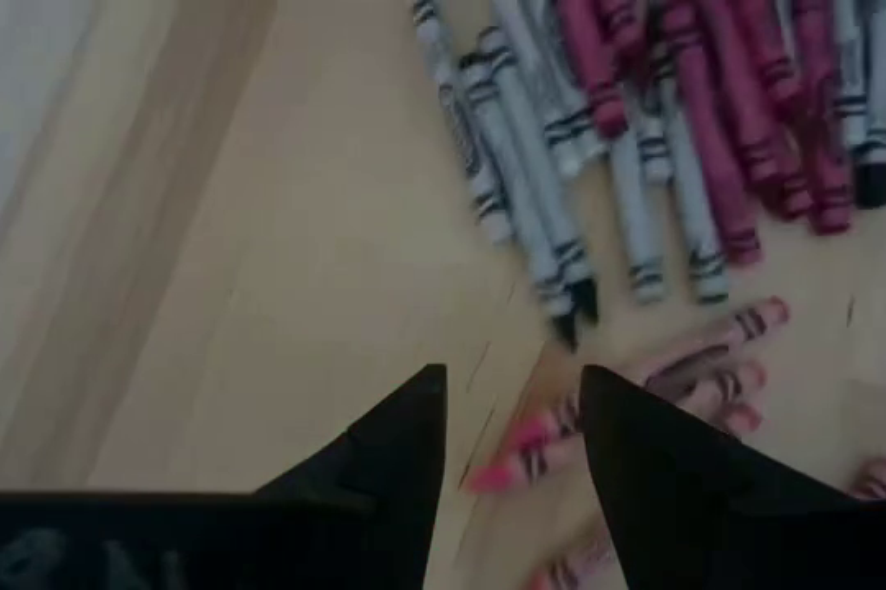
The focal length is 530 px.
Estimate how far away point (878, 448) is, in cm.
16.0
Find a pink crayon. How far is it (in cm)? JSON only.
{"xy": [584, 41], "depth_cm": 15.1}
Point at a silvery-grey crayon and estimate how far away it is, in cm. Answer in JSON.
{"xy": [489, 199], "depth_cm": 15.3}
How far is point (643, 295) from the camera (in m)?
0.15
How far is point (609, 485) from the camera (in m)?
0.09
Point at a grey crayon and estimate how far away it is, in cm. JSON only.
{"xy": [483, 92], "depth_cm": 15.4}
